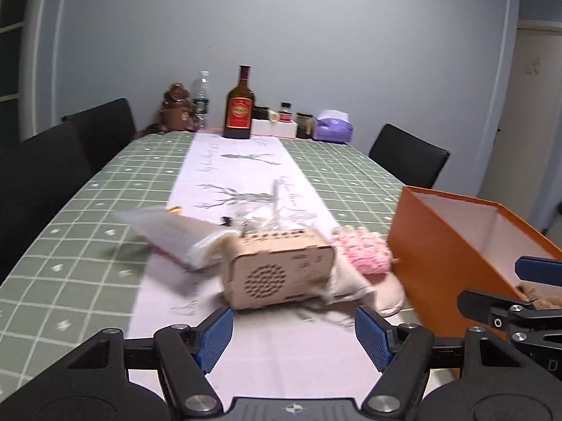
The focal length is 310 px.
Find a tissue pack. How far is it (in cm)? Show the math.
Pixel: (332, 126)
Opposite edges: (315, 124), (353, 129)
Size in pixels = √((353 - 315)² + (129 - 124)²) = 38 px
Real size ≈ 14.7 cm
Depth = focal length · real size / size in pixels = 310 · 14.7 / 38 = 119.9 cm
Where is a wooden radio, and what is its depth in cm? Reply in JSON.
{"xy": [279, 270], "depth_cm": 30.9}
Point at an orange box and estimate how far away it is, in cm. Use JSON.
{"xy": [439, 260], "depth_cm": 32.4}
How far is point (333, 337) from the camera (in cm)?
30.6
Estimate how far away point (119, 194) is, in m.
0.515
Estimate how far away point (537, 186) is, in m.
1.945
